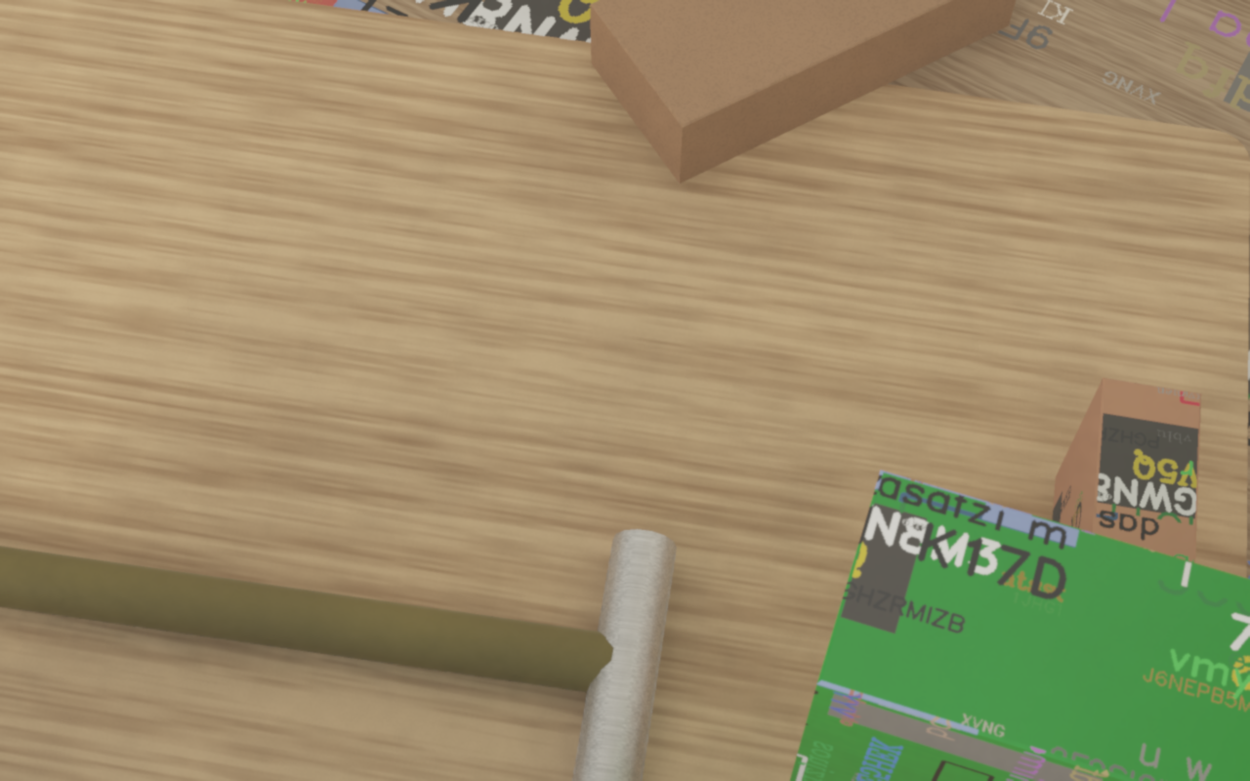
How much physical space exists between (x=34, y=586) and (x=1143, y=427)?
44.6 cm

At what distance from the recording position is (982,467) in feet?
2.577

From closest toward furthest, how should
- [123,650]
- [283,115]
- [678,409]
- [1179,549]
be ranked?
1. [1179,549]
2. [123,650]
3. [678,409]
4. [283,115]

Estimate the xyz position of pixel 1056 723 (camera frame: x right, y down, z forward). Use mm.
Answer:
(97, 75, 405)

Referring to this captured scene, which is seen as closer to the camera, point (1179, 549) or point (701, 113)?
point (1179, 549)

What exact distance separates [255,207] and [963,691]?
20.94 inches

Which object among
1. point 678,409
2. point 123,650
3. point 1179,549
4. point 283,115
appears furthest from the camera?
point 283,115

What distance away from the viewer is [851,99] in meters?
0.880

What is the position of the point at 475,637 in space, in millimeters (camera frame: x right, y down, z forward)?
(-60, 99, 719)

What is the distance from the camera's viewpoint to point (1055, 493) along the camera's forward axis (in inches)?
30.54

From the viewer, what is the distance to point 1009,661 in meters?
0.413

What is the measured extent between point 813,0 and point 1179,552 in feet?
1.082

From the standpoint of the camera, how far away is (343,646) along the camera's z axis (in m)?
0.723

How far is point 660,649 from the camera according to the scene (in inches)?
28.65

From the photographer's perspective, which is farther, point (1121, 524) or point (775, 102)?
point (775, 102)

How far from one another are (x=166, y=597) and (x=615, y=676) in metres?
0.185

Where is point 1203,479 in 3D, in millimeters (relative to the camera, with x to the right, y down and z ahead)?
(252, 39, 783)

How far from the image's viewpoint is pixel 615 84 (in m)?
0.875

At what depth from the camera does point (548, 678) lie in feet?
2.354

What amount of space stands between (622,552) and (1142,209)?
1.021 feet

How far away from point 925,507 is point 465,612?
0.335 m

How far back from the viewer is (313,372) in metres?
0.807

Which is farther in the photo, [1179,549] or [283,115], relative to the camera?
[283,115]
